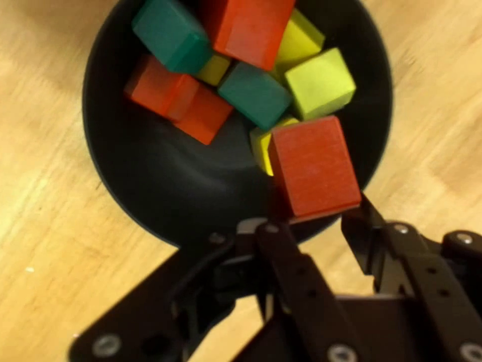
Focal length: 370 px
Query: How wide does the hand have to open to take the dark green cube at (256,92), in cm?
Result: Roughly 2.8 cm.
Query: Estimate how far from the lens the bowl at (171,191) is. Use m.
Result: It's 0.253 m away.
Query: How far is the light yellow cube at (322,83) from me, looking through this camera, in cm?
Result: Its depth is about 21.8 cm.
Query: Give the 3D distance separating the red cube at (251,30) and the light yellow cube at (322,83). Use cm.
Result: Around 5.2 cm.
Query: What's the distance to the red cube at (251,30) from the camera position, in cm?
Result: Roughly 19.9 cm.
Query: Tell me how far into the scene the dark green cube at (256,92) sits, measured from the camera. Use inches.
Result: That's 8.7 in.
